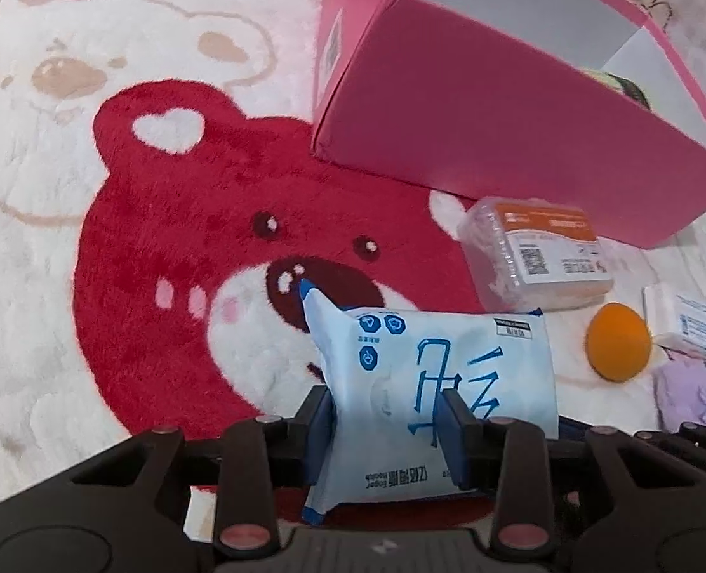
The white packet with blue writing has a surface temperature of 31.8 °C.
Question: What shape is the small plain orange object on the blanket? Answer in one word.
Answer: Round

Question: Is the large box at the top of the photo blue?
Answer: No, the large box is pink.

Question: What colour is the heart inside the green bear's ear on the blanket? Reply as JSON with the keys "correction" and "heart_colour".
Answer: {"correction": "The bear with a heart in its ear is red, not green.", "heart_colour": "white"}

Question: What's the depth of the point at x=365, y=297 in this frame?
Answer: 8.5 in

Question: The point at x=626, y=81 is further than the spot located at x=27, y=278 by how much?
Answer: 5.2 in

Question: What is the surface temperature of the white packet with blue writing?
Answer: 31.8 °C

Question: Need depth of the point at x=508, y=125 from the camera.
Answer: 8.6 in

